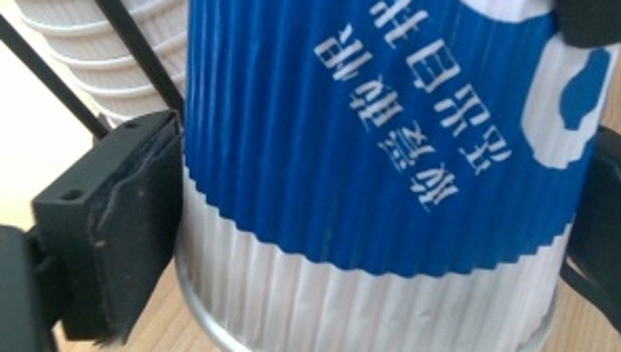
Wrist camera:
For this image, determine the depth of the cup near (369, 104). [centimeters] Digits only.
5.6

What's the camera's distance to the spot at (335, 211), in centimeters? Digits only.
6.2

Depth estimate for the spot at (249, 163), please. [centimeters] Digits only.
6.4

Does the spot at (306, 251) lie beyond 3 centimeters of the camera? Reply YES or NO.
YES

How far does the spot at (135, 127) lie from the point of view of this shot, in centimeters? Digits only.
9.3

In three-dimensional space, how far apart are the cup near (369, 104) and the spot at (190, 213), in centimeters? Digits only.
4.0

